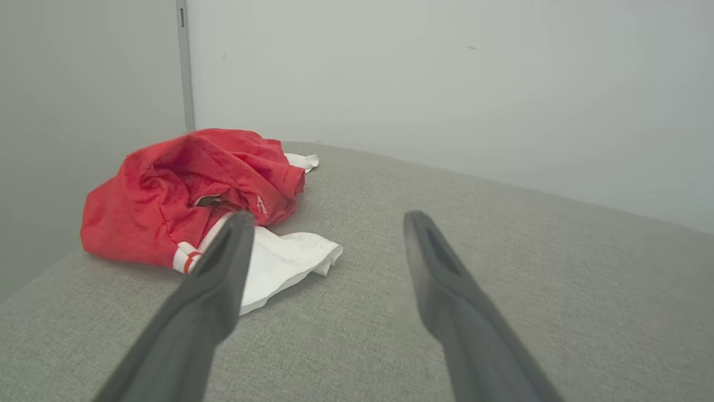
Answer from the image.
- Estimate the camera's range to the spot at <35, 16>. Report lengths in m. Number only.
= 0.530
- Which is nearer to us in this shot, the spot at <707, 391> or the spot at <567, 6>?
= spot at <707, 391>
- How far does the camera sit from the spot at <477, 134>, in m? Number only.
= 0.708
- Is it the case that the spot at <64, 81> is closer to the camera than the spot at <617, 270>? Reply YES or NO.
= NO
